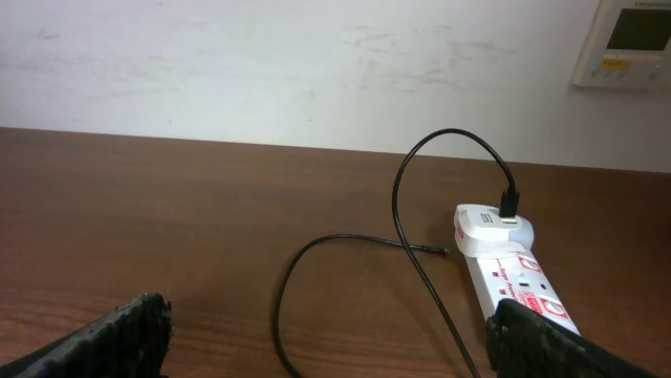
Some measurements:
<question>how far to the strip @ (520, 284) from the fingertips</question>
<answer>The separation between the fingertips and the strip @ (520, 284) measures 27.9 centimeters.</answer>
<question>how far to the adapter @ (493, 228) from the fingertips</question>
<answer>The separation between the fingertips and the adapter @ (493, 228) measures 28.1 centimeters.</answer>
